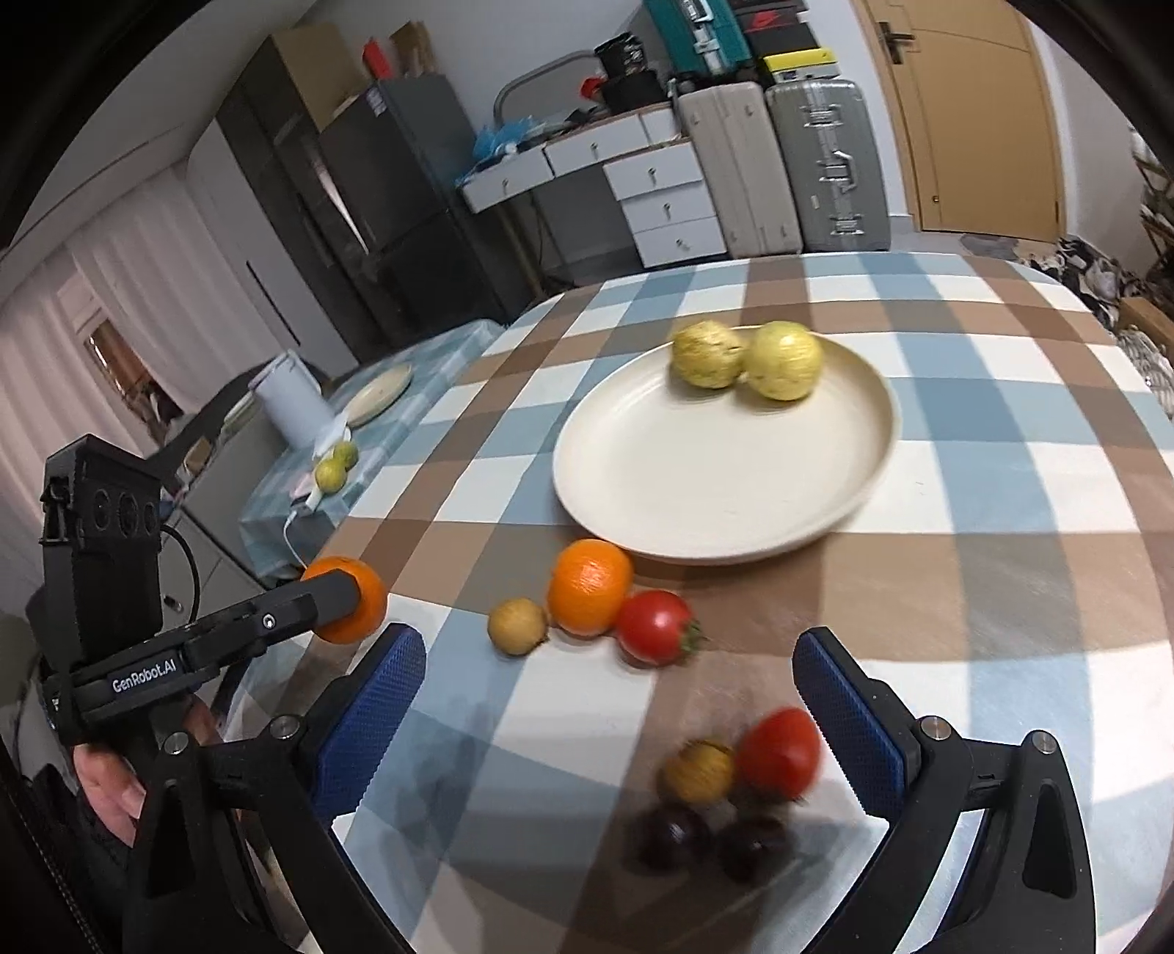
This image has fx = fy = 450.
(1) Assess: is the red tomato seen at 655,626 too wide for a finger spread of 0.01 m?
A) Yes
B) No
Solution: A
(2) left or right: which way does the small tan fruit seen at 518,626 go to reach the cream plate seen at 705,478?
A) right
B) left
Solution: A
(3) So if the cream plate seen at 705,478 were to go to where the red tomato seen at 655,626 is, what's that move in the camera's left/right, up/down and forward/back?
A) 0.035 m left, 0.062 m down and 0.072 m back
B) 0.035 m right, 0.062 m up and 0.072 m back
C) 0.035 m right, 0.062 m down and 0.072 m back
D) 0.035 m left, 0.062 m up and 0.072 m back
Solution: A
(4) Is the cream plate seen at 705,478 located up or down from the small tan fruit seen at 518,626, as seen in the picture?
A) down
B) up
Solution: B
